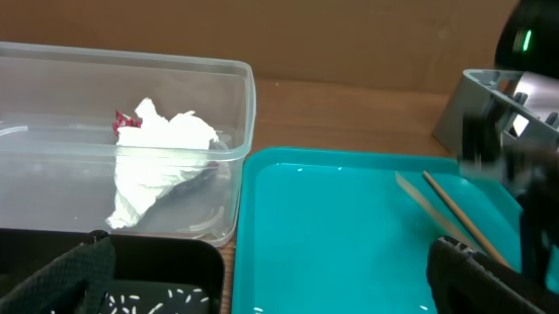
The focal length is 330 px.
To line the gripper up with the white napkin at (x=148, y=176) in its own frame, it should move 110 millimeters left and 92 millimeters down.
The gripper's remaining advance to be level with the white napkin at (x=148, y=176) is 174 millimeters.
